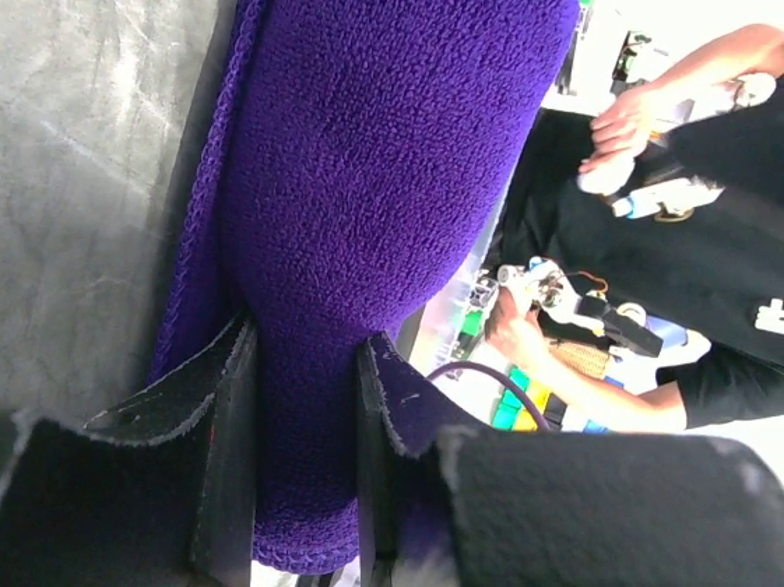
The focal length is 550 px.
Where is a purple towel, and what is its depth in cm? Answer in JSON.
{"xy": [403, 41], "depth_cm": 11.2}
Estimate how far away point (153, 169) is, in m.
0.113
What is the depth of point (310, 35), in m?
0.115
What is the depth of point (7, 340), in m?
0.094
